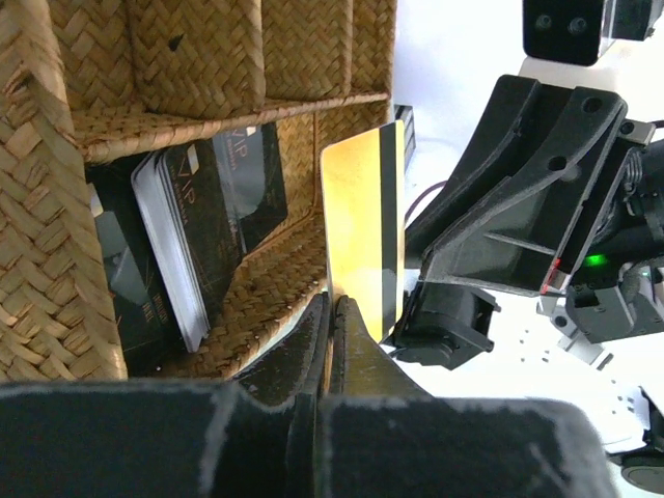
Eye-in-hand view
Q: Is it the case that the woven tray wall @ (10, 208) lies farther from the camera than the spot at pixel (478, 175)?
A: No
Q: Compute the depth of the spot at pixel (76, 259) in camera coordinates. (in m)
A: Close to 0.118 m.
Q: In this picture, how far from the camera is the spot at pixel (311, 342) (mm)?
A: 100 mm or so.
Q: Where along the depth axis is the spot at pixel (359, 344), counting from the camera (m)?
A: Depth: 0.098 m.
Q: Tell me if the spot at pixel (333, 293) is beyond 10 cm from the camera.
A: Yes
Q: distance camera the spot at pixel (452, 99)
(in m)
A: Close to 0.578 m.
